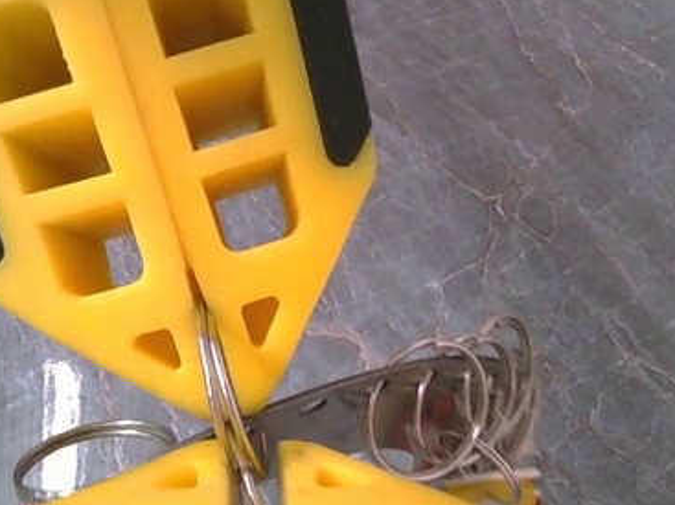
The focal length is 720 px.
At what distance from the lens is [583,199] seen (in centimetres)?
33.1

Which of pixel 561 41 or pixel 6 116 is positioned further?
pixel 561 41

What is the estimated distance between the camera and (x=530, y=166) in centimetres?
34.3

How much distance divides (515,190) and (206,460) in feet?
0.899

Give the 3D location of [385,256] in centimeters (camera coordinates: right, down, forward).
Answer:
(2.0, 0.1, 32.0)

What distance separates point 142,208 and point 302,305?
0.023m

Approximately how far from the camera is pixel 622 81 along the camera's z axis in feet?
1.205

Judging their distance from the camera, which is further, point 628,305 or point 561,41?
point 561,41

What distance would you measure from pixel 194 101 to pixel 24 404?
9.69 inches

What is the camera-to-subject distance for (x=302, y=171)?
85mm

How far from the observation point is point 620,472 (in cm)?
26.9

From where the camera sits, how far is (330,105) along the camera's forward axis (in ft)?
0.274

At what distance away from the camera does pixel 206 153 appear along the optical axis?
0.270 feet

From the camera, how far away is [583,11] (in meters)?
0.396

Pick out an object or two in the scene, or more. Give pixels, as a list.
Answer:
- keyring (223, 390)

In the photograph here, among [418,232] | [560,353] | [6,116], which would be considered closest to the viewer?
[6,116]

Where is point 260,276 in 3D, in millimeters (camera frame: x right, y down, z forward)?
(-10, 3, 88)

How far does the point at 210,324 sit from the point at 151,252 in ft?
0.038
